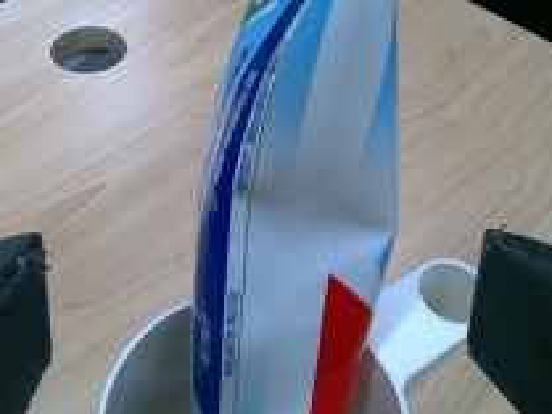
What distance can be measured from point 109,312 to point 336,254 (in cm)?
16.2

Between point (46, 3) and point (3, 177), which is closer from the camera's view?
point (3, 177)

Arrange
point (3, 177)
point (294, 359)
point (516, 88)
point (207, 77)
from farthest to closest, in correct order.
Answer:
point (516, 88) → point (207, 77) → point (3, 177) → point (294, 359)

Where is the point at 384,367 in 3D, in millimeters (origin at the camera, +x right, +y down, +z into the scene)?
(27, 41, 147)

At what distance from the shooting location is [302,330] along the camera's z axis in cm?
12.8

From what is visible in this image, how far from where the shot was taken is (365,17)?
105 mm

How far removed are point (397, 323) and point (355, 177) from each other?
5.9 cm

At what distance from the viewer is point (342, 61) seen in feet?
0.343

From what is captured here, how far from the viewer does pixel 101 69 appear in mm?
362

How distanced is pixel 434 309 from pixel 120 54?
0.287m

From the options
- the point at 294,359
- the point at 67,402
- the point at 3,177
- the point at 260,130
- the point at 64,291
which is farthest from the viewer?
the point at 3,177

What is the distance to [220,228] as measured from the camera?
11.7 cm

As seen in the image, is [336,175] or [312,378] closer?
[336,175]

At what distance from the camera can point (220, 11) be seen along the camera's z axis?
1.357ft

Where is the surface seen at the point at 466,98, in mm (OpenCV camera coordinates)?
(117, -67, 380)

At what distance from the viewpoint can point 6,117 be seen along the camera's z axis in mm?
322

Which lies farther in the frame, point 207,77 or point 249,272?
point 207,77

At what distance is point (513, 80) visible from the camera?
15.70 inches

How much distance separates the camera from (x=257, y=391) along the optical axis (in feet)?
0.435

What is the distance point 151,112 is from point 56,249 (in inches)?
4.28

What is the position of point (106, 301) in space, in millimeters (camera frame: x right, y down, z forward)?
(-78, 44, 256)

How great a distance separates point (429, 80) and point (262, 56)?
0.307 m

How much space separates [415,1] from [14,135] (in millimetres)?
306
